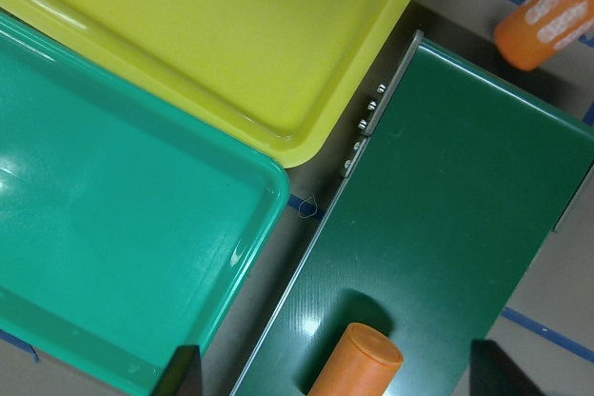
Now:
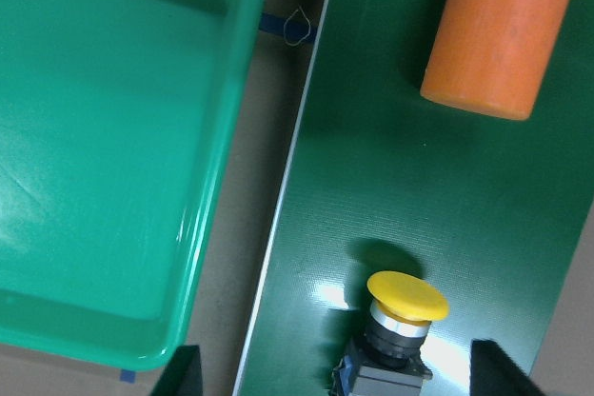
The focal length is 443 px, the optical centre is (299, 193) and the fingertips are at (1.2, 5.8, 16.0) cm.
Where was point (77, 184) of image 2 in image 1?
[141, 270]
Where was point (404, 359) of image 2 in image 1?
out of view
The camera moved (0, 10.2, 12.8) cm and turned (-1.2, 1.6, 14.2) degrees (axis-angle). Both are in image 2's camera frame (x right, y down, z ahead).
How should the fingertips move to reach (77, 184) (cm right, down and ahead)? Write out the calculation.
Match in image 1: (141, 270)
Lens distortion: small
Without the rotation = (141, 270) rotated by (1.2, -1.6, -14.2) degrees = (151, 299)
Shift in y = 299 - 184 = 115 px
Pixels from centre = 299 - 193 = 106 px
Depth = (focal length * move down - pixels from centre * move ahead) / shift = (443 * 10.2 - 106 * 12.8) / 115 = (4518.6 - 1356.8) / 115 = 3161.8 / 115 = 27.5 cm
Right of the camera = (x - centre x) * depth / focal length = (77 - 299) * 27.5 / 443 = -13.8 cm
Down from the camera = (y - centre y) * depth / focal length = (184 - 193) * 27.5 / 443 = -0.6 cm
Offset = (right, down, depth) - fingertips = (-13.8, -0.6, 27.5) - (1.2, 5.8, 16.0) = (-15.0, -6.4, 11.5) cm
Between the fingers? no
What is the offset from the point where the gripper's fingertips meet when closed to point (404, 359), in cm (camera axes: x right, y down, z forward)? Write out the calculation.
Match in image 1: out of view, so can't triangulate
Estimated depth ≈ 20.9 cm
Right of the camera = (x - centre x) * depth / focal length = (404 - 299) * 20.9 / 443 = 5.0 cm
Down from the camera = (y - centre y) * depth / focal length = (359 - 193) * 20.9 / 443 = 7.8 cm
Offset = (right, down, depth) - fingertips = (5.0, 7.8, 20.9) - (1.2, 5.8, 16.0) = (3.8, 2.0, 4.9) cm
Between the fingers? no
